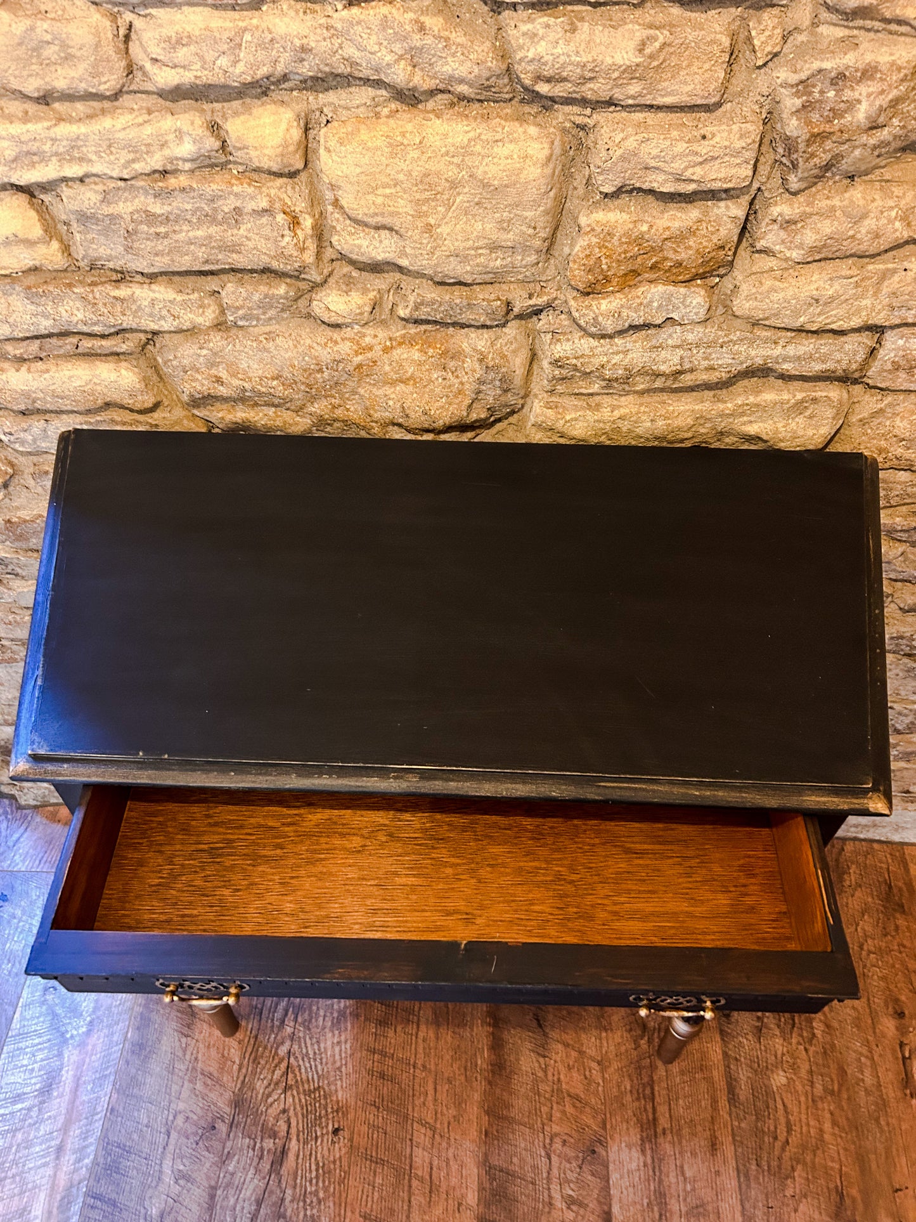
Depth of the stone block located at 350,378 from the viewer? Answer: approximately 102.3 centimeters
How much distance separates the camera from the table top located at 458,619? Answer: approximately 93.0 centimeters
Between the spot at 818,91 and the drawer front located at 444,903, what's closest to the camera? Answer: the spot at 818,91
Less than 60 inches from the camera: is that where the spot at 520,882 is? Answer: yes
